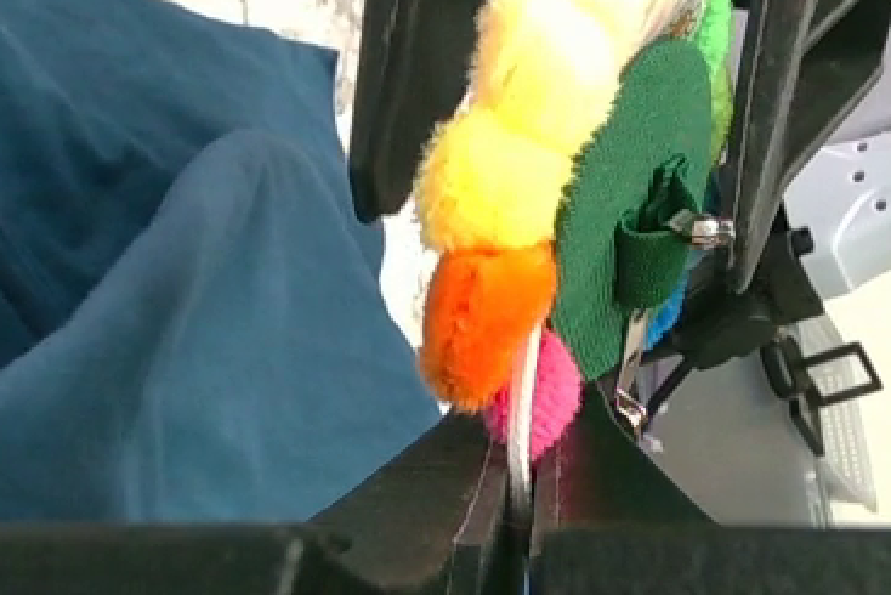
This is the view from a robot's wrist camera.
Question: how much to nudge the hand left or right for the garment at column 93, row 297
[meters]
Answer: Left by 0.074 meters

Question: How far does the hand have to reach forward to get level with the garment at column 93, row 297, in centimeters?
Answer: About 1.1 centimeters

